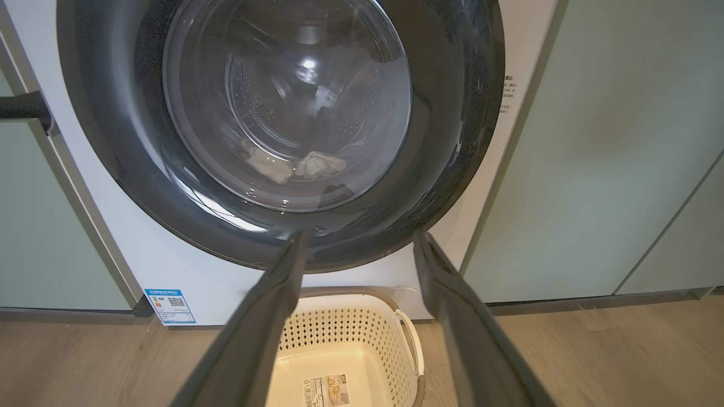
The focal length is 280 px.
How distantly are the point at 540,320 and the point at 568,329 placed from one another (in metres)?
0.069

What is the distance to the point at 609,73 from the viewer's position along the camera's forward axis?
349 millimetres

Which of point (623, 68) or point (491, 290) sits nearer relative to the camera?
point (623, 68)

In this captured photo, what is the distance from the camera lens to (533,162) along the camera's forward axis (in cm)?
41.8

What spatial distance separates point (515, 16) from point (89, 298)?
2.782 feet

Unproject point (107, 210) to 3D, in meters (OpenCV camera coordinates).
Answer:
(-0.397, -0.011, 0.411)

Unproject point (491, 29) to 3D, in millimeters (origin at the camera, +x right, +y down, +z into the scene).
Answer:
(132, -192, 273)

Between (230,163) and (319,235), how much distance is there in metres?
0.174

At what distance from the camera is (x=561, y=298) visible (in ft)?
2.118

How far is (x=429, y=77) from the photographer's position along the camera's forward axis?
314 millimetres

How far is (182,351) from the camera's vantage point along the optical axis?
0.573m

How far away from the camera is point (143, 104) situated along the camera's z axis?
1.074 feet

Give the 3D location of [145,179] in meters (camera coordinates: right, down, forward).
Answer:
(-0.294, -0.051, 0.362)

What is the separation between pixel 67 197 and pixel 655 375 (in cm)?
120.7

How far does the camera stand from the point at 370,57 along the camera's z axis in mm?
335

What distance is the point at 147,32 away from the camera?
284mm

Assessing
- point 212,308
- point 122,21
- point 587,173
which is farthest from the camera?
point 212,308

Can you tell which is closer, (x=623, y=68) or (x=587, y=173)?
(x=623, y=68)

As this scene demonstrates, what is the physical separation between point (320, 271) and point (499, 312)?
1.664 feet

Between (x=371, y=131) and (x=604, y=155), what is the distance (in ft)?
1.232

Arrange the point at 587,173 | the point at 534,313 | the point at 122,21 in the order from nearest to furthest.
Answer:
1. the point at 122,21
2. the point at 587,173
3. the point at 534,313

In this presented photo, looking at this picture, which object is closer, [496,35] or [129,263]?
[496,35]

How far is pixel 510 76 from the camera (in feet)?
1.120
